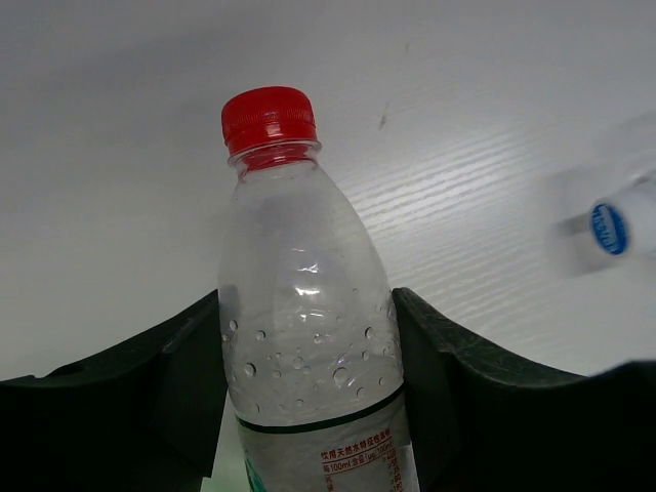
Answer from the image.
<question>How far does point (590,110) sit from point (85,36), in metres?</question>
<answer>~0.30 m</answer>
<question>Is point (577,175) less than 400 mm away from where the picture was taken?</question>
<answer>yes</answer>
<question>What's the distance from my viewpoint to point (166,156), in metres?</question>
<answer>~0.23 m</answer>
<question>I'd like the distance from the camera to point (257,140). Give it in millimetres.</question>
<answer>~127 mm</answer>
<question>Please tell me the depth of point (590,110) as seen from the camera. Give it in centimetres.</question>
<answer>~22 cm</answer>
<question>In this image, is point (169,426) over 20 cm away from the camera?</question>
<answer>no</answer>
